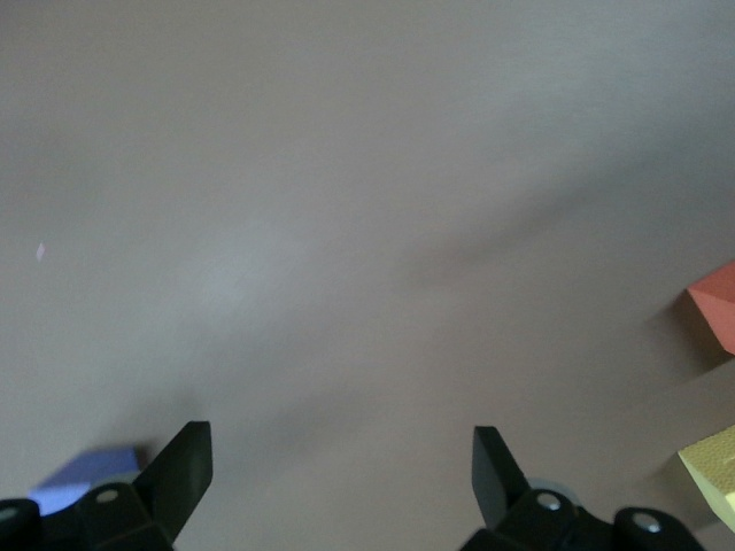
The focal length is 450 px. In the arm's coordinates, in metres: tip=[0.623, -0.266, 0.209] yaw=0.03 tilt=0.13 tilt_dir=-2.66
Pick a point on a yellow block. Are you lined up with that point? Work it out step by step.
Yellow block: pixel (708, 459)
Going straight down, the gripper lands at: (388, 317)
Gap right in the picture ≈ 0.253 m
Gap up in the picture ≈ -0.109 m
Picture right, in the arm's axes = (cos(yaw), sin(yaw)) = (cos(0.03), sin(0.03)) = (1.000, 0.030)
Picture up, in the arm's axes = (-sin(yaw), cos(yaw)) = (-0.030, 1.000)
Move = gap right × picture right + gap up × picture up = 0.253 × (1.000, 0.030) + (-0.109) × (-0.030, 1.000) = (0.256, -0.101) m
Goal = tip + move = (0.623, -0.266) + (0.256, -0.101) = (0.879, -0.367) m
Length of the move = √(0.256² + (-0.101)²) = 0.275 m
Lined up (within 0.02 m)? 0.275 ≥ 0.02, so no
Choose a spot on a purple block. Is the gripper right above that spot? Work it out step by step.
Purple block: pixel (93, 467)
Going straight down, the gripper lands at: (388, 317)
Gap right in the picture ≈ -0.266 m
Gap up in the picture ≈ -0.137 m
Picture right, in the arm's axes = (cos(yaw), sin(yaw)) = (cos(0.03), sin(0.03)) = (1.000, 0.030)
Picture up, in the arm's axes = (-sin(yaw), cos(yaw)) = (-0.030, 1.000)
Move = gap right × picture right + gap up × picture up = -0.266 × (1.000, 0.030) + (-0.137) × (-0.030, 1.000) = (-0.262, -0.145) m
Goal = tip + move = (0.623, -0.266) + (-0.262, -0.145) = (0.361, -0.411) m
Length of the move = √((-0.262)² + (-0.145)²) = 0.299 m
Lined up (within 0.02 m)? 0.299 ≥ 0.02, so no
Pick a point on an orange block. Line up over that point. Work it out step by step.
Orange block: pixel (713, 293)
Going straight down, the gripper lands at: (388, 317)
Gap right in the picture ≈ 0.249 m
Gap up in the picture ≈ 0.024 m
Picture right, in the arm's axes = (cos(yaw), sin(yaw)) = (cos(0.03), sin(0.03)) = (1.000, 0.030)
Picture up, in the arm's axes = (-sin(yaw), cos(yaw)) = (-0.030, 1.000)
Move = gap right × picture right + gap up × picture up = 0.249 × (1.000, 0.030) + 0.024 × (-0.030, 1.000) = (0.248, 0.031) m
Goal = tip + move = (0.623, -0.266) + (0.248, 0.031) = (0.871, -0.235) m
Length of the move = √(0.248² + 0.031²) = 0.250 m
Lined up already (within 0.02 m)? 0.250 ≥ 0.02, so no
